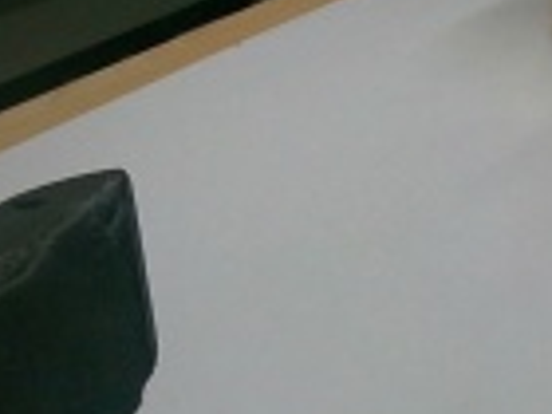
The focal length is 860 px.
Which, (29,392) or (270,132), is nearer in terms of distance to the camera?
(29,392)

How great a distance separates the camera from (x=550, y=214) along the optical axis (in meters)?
0.285

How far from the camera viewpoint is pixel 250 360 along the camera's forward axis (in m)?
0.264

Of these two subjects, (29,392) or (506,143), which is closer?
(29,392)

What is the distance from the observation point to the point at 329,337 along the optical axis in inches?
10.35

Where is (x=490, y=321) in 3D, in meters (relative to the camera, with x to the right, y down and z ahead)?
(0.064, 0.034, 0.248)

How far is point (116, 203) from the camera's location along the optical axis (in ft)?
0.298

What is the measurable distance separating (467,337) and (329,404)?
44 mm

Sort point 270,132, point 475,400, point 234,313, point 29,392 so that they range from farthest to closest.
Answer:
1. point 270,132
2. point 234,313
3. point 475,400
4. point 29,392

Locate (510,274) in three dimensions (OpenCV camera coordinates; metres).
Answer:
(0.074, 0.021, 0.264)

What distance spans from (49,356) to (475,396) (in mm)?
166

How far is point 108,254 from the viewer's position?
0.089m

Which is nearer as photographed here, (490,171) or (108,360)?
(108,360)

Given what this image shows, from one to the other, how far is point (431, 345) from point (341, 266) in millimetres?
55

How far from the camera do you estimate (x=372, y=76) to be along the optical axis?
1.354ft

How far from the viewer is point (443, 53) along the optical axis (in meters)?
0.414

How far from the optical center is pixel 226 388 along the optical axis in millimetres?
257

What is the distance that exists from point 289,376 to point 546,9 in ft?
0.889

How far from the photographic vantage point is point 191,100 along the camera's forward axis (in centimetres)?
43.6

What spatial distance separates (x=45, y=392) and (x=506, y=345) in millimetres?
181

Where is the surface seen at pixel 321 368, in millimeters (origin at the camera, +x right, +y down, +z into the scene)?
(14, 47, 252)

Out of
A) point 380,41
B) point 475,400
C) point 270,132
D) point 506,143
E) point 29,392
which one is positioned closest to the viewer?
point 29,392

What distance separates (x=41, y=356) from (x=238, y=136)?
1.033ft
